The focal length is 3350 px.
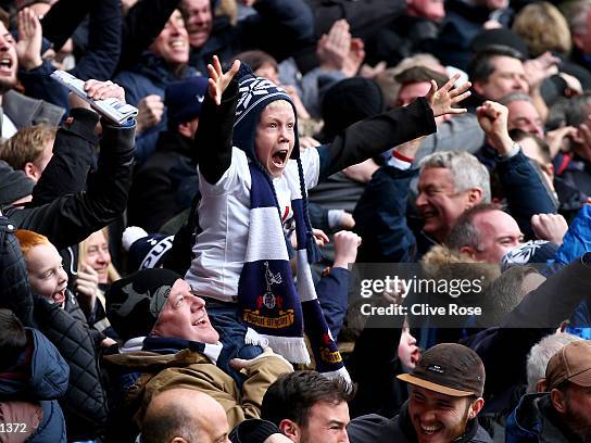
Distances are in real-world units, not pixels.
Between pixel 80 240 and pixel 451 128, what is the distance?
6.36 meters

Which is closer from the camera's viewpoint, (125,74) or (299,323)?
(299,323)

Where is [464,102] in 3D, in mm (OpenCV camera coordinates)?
(1183, -833, 23456)

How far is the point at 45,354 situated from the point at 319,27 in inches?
504

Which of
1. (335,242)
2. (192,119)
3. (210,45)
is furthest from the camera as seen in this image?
(210,45)

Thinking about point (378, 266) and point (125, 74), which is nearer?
point (378, 266)

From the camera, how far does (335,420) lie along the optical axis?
13.2 meters

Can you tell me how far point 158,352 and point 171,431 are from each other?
1629mm

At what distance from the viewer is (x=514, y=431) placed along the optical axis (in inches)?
571

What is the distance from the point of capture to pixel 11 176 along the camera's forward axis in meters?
16.3

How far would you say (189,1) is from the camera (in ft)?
75.8

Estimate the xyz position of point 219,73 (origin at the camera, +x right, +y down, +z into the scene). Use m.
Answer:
(-0.32, -0.62, 14.02)

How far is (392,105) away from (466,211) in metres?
3.90

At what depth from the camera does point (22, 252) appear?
14.1 m

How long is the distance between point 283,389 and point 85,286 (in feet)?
10.4

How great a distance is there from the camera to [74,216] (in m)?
14.9

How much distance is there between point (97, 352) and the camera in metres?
14.9

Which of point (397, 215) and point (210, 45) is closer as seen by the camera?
point (397, 215)

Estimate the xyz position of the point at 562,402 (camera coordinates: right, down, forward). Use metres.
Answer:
(1.13, 0.76, 14.17)

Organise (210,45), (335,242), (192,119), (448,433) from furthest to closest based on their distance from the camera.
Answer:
1. (210,45)
2. (192,119)
3. (335,242)
4. (448,433)

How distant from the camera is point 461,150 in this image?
21049mm

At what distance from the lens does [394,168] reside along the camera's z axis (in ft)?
57.1

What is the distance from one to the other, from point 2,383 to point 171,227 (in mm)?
5638
